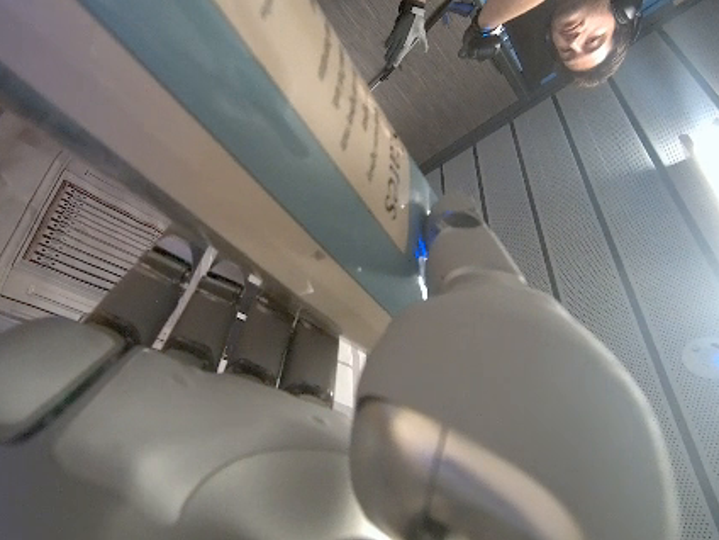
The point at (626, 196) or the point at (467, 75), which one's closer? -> point at (626, 196)
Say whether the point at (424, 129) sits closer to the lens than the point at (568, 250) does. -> No.
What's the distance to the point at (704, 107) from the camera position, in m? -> 1.45
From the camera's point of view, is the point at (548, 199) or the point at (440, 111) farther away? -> point at (440, 111)
